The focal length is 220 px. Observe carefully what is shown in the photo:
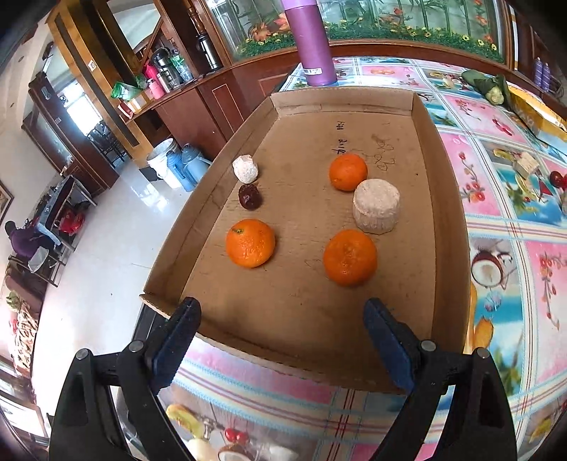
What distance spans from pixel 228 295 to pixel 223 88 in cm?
140.0

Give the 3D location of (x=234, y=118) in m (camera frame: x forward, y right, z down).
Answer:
(1.279, -0.325, -0.806)

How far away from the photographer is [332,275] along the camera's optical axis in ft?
0.418

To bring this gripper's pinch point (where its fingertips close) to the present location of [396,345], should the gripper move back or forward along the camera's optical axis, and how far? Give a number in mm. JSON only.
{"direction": "back", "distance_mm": 62}

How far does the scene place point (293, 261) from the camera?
15.5cm

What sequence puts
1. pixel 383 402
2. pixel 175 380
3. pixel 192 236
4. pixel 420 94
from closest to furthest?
pixel 383 402
pixel 175 380
pixel 192 236
pixel 420 94

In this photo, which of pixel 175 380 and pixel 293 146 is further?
pixel 293 146

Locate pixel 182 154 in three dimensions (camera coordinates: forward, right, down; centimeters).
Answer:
(133.2, -70.2, -59.4)

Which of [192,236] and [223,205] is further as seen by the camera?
[223,205]

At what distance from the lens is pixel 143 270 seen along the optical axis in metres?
1.322

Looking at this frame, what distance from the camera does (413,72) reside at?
303 millimetres

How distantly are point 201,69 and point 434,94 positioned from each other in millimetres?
1443

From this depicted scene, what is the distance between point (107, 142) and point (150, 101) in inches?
107.53

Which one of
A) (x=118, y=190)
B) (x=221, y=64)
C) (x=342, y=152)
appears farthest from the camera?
(x=118, y=190)

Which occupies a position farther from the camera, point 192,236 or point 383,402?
point 192,236

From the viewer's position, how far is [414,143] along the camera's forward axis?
183 mm

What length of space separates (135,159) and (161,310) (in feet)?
7.591

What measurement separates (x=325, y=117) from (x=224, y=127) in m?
1.291

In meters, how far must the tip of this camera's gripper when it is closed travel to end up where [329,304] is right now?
0.030

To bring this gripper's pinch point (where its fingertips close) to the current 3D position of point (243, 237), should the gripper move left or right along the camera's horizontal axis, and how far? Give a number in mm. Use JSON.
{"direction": "left", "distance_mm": 25}

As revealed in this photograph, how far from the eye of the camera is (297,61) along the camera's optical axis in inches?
36.23

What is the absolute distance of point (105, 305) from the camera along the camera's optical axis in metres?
1.262

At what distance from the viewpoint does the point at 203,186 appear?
18.3cm

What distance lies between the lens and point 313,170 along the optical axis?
199 mm

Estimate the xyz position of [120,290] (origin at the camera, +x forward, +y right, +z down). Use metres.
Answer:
(1.291, -1.236, 0.391)

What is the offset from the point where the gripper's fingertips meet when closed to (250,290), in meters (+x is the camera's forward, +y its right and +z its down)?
(0.021, -0.023, 0.002)

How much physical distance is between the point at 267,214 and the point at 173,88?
162.2cm
